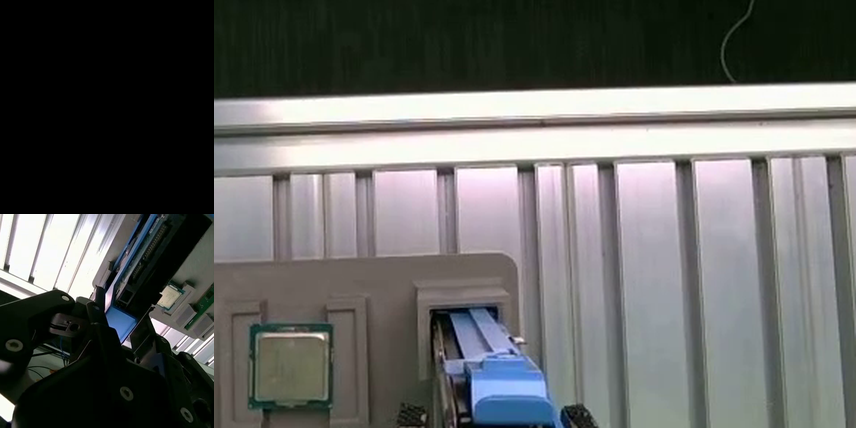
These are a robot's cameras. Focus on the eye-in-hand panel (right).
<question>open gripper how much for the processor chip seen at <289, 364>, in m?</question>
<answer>Just about 0.036 m.</answer>
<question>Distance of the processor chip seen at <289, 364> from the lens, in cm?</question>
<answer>I'd estimate 25.4 cm.</answer>
